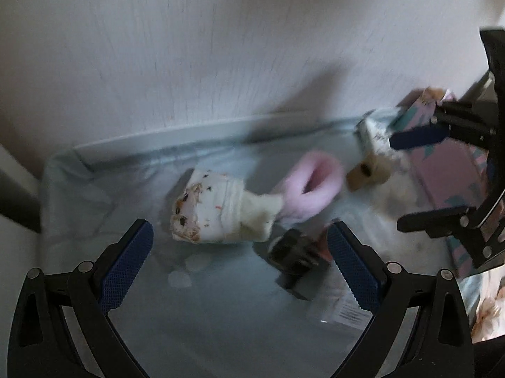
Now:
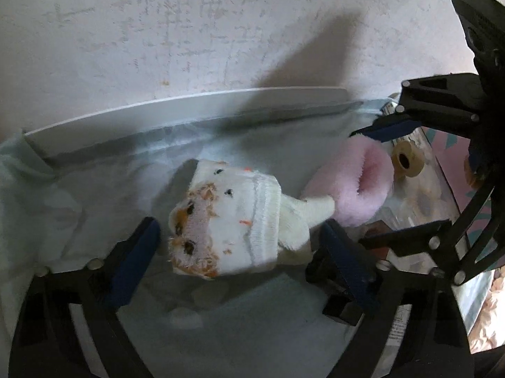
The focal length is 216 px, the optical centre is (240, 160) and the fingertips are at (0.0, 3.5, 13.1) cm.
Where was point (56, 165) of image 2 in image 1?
[94, 170]
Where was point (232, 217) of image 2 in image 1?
[211, 204]
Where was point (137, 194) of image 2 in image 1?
[152, 191]
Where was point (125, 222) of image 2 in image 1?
[142, 211]
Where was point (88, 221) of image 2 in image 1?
[116, 210]
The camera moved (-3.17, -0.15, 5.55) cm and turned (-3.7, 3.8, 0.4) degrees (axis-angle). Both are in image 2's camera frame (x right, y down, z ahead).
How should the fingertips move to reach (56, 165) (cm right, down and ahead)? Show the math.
Same point in image 1: (94, 170)
Lens distortion: too large to triangulate
Depth: about 12.1 cm
Right of the camera: about -14.3 cm
Down from the camera: about 0.4 cm
Offset = (right, down, depth) - fingertips = (-14.3, 0.4, 12.1) - (0.0, 3.5, 13.1) = (-14.3, -3.1, -1.0) cm
Between the fingers? no
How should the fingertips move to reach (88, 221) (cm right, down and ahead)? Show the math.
Same point in image 1: (116, 210)
Lens distortion: too large to triangulate
Depth: about 11.4 cm
Right of the camera: about -10.2 cm
Down from the camera: about 4.1 cm
Offset = (right, down, depth) - fingertips = (-10.2, 4.1, 11.4) - (0.0, 3.5, 13.1) = (-10.2, 0.6, -1.7) cm
Between the fingers? no
